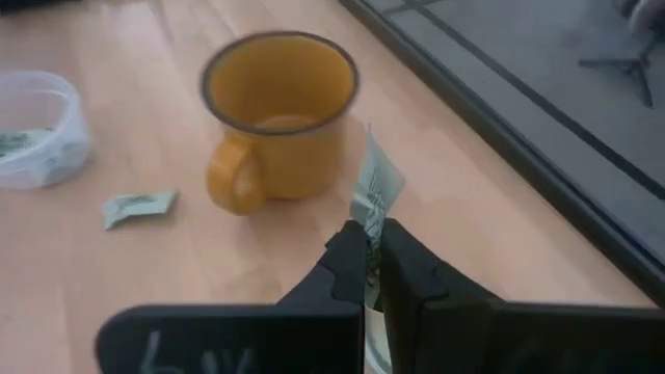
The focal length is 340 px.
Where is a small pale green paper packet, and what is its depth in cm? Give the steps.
Location: (143, 204)
Edge pixels: (104, 215), (175, 194)
Span in pixels = √((175 - 104)² + (215 - 194)²) = 74 px
Actual span ≈ 5.7 cm
Depth = focal length · actual span / span in pixels = 340 · 5.7 / 74 = 26.2 cm
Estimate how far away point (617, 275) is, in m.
0.264
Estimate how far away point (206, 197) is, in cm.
29.2
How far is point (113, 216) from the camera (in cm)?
27.1
